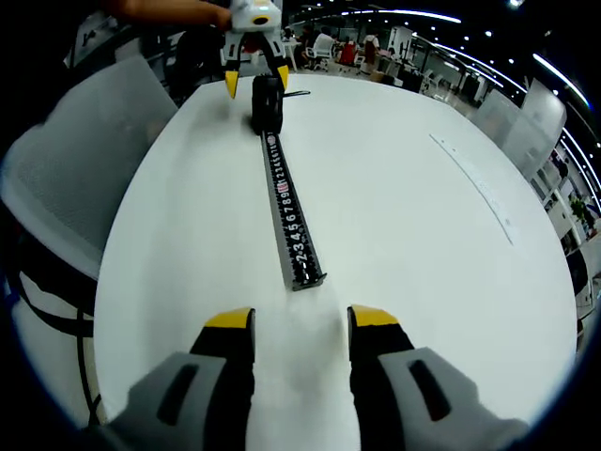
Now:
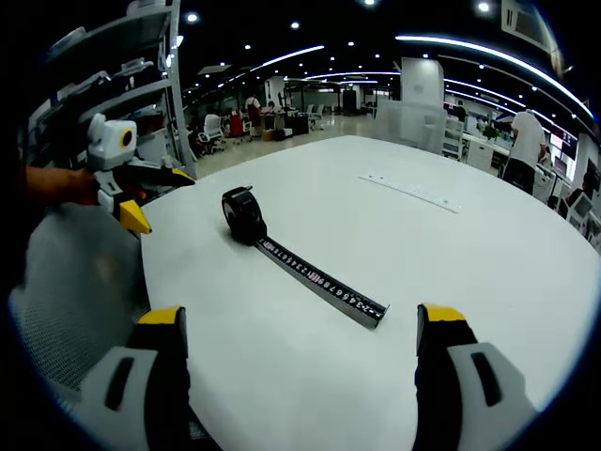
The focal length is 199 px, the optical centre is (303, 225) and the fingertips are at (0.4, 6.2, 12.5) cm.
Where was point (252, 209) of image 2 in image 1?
[270, 95]
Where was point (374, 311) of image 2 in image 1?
[307, 268]
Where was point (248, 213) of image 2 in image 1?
[265, 97]
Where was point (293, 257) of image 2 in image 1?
[281, 159]
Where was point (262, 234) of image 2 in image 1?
[274, 128]
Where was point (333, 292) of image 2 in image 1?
[285, 214]
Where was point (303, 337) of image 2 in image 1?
[216, 258]
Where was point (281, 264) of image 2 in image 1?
[266, 160]
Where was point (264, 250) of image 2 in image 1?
[264, 142]
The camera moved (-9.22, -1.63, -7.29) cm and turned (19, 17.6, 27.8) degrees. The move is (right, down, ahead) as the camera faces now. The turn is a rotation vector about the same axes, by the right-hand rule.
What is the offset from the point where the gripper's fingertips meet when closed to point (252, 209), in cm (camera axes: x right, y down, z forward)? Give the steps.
Match in image 1: (270, 95)
Lens distortion: too large to triangulate
Depth by eye ≈ 31.4 cm
Right of the camera ≈ -8.2 cm
Down from the camera ≈ -2.6 cm
Offset = (right, down, depth) - fingertips = (-8.2, -2.6, 31.4) - (0.4, 6.2, 12.5) = (-8.6, -8.8, 18.9) cm
If I closed now, would that point be between the fingertips? no
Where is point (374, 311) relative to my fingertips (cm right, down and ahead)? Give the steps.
Match in image 1: (307, 268)
Lens distortion: too large to triangulate
Depth by eye ≈ 19.8 cm
Right of the camera ≈ 8.0 cm
Down from the camera ≈ 9.6 cm
Offset = (right, down, depth) - fingertips = (8.0, 9.6, 19.8) - (0.4, 6.2, 12.5) = (7.6, 3.4, 7.3) cm
If I closed now, would that point be between the fingertips? no
